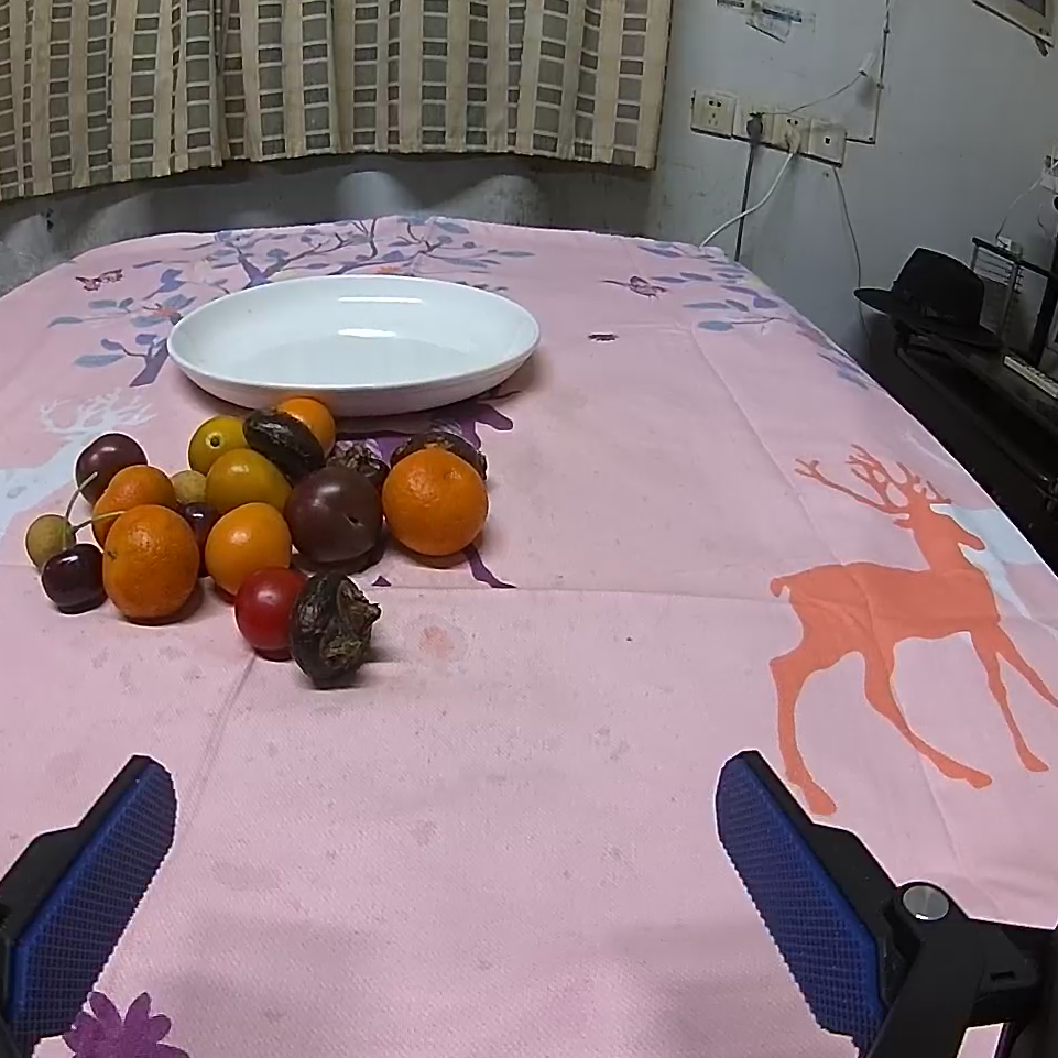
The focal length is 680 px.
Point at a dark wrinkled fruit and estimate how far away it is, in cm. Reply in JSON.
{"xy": [330, 618], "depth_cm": 22.3}
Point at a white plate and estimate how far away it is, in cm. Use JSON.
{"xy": [367, 345], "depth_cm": 48.4}
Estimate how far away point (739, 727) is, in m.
0.213
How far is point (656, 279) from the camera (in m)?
0.680
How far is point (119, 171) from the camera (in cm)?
99.7
